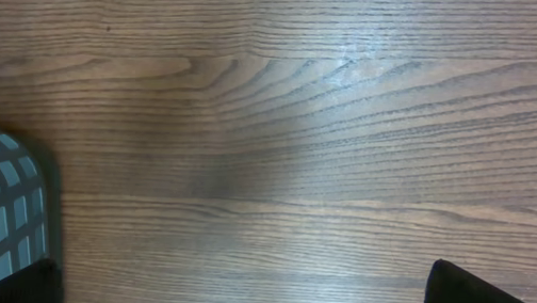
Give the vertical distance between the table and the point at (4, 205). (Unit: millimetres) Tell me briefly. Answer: It's 93 mm up.
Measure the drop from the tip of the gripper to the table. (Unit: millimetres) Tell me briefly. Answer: I'd estimate 210 mm.
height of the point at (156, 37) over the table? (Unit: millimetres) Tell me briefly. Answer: Its height is 0 mm.
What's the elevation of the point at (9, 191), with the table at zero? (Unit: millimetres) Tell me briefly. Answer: It's 85 mm up.
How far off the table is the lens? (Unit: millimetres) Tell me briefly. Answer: The camera is at 296 mm.
